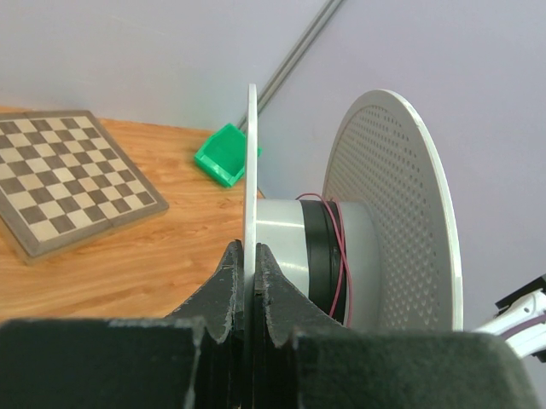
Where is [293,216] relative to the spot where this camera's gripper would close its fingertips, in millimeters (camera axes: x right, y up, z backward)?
(19, 13, -38)

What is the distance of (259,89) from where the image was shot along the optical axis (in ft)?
3.548

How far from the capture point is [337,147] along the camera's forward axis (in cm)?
23.1

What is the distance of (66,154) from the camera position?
0.653 meters

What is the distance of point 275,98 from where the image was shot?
1.089 meters

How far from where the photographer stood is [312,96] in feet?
3.333

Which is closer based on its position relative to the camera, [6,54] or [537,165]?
[6,54]

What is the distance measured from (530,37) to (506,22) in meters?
0.055

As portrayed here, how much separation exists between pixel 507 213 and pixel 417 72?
36.0cm

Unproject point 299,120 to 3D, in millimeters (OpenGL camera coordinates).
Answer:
(74, 236, -1046)

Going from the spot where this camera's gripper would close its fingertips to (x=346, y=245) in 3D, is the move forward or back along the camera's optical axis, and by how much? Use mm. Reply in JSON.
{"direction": "forward", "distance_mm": 27}

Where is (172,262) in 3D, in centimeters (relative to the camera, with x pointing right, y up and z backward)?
(-18.8, -10.7, -67.8)

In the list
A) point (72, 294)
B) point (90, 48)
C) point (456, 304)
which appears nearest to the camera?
point (456, 304)

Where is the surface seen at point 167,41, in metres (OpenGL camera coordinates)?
(-0.225, 0.348, -0.773)

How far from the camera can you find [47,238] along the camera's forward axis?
52.6 centimetres

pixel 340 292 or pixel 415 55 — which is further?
pixel 415 55

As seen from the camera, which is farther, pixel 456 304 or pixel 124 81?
pixel 124 81

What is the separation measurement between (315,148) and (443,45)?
14.88 inches

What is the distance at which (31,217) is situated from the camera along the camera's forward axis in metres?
0.530

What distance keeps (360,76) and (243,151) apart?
1.164ft

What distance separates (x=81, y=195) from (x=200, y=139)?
0.465 meters

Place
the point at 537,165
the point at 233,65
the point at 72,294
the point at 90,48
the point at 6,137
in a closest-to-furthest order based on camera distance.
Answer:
1. the point at 72,294
2. the point at 6,137
3. the point at 90,48
4. the point at 537,165
5. the point at 233,65

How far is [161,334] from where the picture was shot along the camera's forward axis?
0.032m

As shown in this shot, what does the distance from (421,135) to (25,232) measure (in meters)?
0.560

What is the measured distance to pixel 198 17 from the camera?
0.772 m

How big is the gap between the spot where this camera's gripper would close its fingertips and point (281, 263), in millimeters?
27

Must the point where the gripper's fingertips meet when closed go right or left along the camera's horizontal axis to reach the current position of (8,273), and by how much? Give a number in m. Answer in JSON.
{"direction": "left", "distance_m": 0.354}
